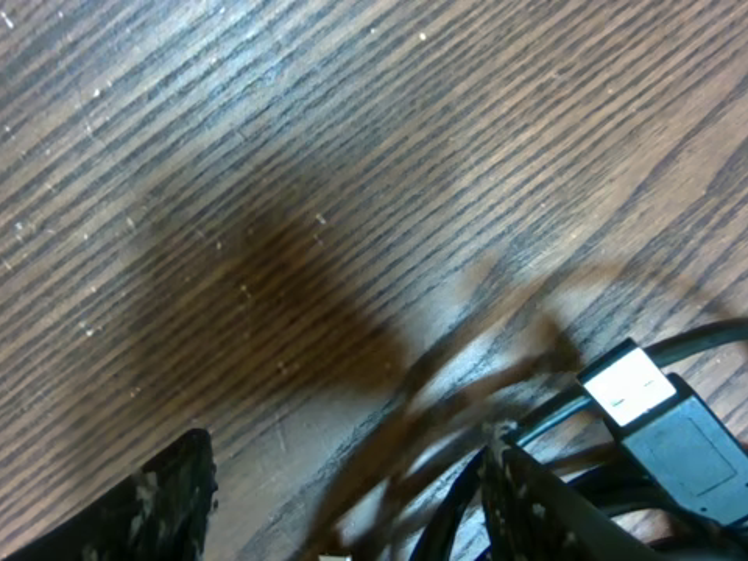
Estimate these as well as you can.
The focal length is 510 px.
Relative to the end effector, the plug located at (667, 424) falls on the right.
